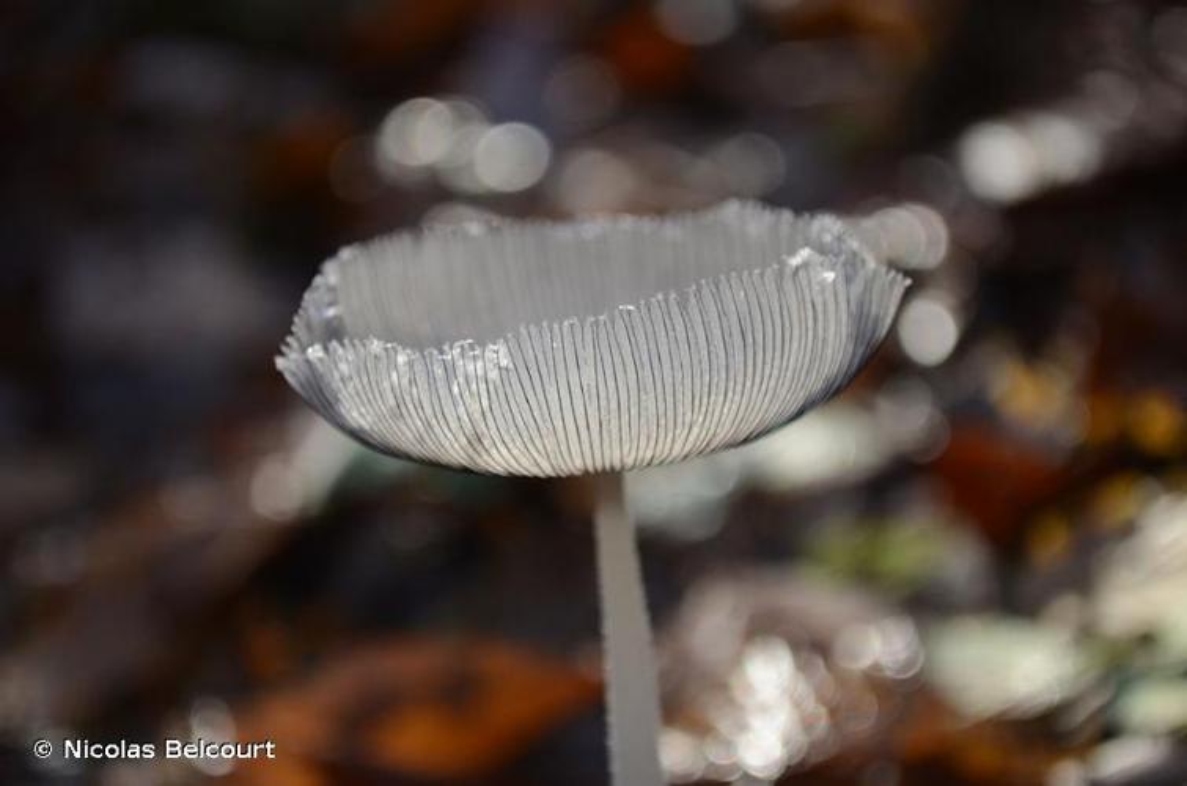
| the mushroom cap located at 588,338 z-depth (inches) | 5.7 |
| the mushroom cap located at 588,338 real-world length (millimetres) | 34 |
